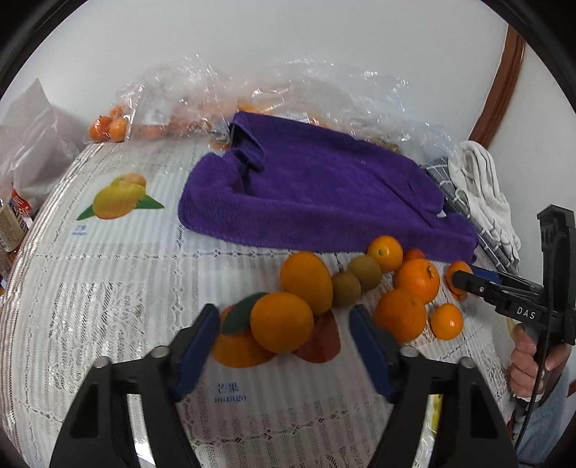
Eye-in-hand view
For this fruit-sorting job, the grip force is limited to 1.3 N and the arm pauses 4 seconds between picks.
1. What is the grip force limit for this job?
The grip force limit is 1.3 N.
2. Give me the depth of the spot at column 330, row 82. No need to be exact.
0.31 meters
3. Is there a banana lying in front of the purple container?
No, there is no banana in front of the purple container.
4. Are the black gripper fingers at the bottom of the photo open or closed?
The gripper is open.
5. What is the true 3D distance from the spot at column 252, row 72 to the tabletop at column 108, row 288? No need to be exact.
0.38 meters
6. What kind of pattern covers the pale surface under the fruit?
Small dark speckles
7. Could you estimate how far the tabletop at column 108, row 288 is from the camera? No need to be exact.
0.11 meters
